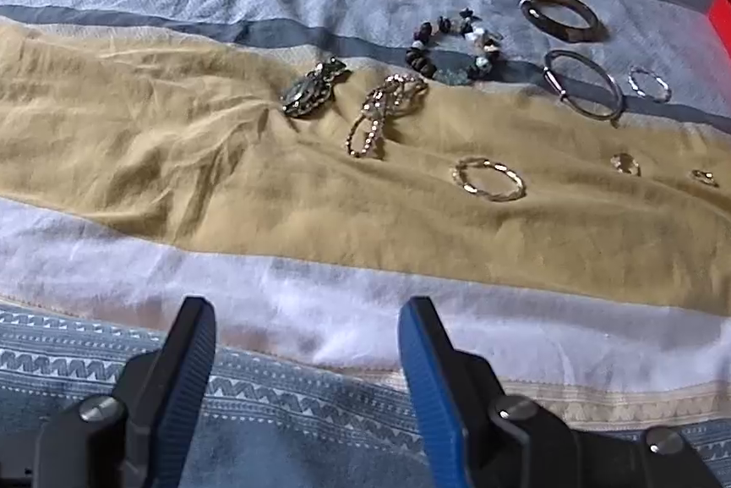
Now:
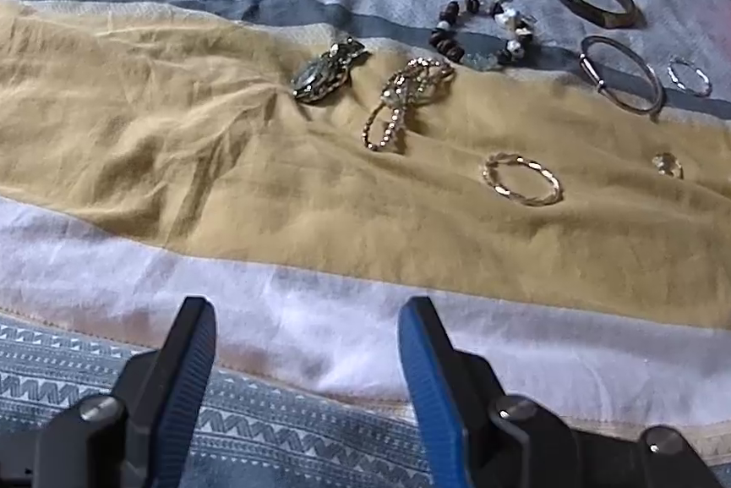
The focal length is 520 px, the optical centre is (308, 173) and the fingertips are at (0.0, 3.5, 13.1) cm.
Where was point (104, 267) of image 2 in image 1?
[119, 263]
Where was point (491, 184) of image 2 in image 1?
[461, 184]
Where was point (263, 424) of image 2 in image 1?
[266, 389]
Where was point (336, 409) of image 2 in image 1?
[329, 377]
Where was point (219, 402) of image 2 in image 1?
[227, 371]
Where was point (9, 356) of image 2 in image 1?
[38, 340]
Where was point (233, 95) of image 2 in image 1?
[229, 110]
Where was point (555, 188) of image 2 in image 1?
[519, 186]
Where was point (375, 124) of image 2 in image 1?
[357, 134]
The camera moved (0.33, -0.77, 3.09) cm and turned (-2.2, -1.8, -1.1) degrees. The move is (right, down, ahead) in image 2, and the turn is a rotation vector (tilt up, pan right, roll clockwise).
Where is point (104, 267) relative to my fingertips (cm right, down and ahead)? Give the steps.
In image 1: (119, 263)
Lens distortion: significant, but it mostly cancels in the depth
Without the rotation = (119, 263) rotated by (2.2, 1.8, 1.1) degrees = (137, 238)
Shift in x = 137 - 104 = 33 px
Pixels from centre = 137 - 308 = -171 px
Depth = (focal length * move right - pixels from centre * move ahead) / shift = (520 * 0.33 - (-171) * 3.09) / 33 = (171.6 - (-528.39)) / 33 = 699.99 / 33 = 21.2 cm
Right of the camera ≈ -8.9 cm
Down from the camera ≈ 4.1 cm
Offset = (right, down, depth) - fingertips = (-8.9, 4.1, 21.2) - (0.0, 3.5, 13.1) = (-8.9, 0.6, 8.1) cm
Would the fingertips close on that exact spot? no
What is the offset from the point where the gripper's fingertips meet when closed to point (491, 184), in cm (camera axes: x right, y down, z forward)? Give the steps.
In image 1: (461, 184)
Lens distortion: small
Without the rotation = (461, 184) rotated by (2.2, 1.8, 1.1) degrees = (479, 167)
Shift in y = 167 - 184 = -17 px
Pixels from centre = 167 - 173 = -6 px
Depth = (focal length * move down - pixels from centre * move ahead) / shift = (520 * (-0.77) - (-6) * 3.09) / (-17) = (-400.4 - (-18.54)) / (-17) = -381.86 / (-17) = 22.5 cm
Right of the camera ≈ 8.3 cm
Down from the camera ≈ 0.5 cm
Offset = (right, down, depth) - fingertips = (8.3, 0.5, 22.5) - (0.0, 3.5, 13.1) = (8.3, -3.0, 9.4) cm
Would the fingertips close on that exact spot? no
